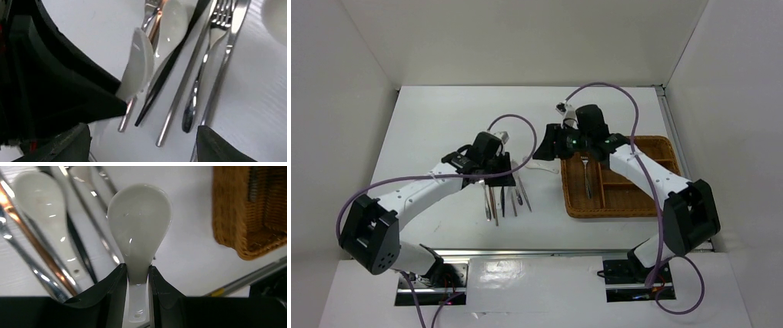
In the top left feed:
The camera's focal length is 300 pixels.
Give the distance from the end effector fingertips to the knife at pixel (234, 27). The gap from the gripper tips to the knife at pixel (234, 27) is around 196 mm.
